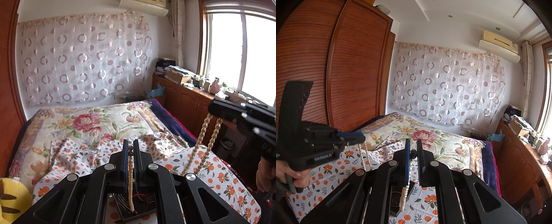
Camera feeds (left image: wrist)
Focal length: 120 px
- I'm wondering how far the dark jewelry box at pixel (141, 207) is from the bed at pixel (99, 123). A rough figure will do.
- 909 millimetres
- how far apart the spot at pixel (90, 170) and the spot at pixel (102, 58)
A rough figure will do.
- 1712 millimetres
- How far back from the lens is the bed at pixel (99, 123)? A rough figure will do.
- 1057 millimetres
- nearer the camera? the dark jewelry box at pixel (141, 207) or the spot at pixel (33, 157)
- the dark jewelry box at pixel (141, 207)
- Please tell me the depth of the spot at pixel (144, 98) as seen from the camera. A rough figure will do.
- 2245 millimetres
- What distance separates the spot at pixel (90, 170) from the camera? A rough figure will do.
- 562 millimetres
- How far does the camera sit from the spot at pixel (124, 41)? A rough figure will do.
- 1752 millimetres
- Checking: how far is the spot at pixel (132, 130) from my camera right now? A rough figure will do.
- 1001 millimetres
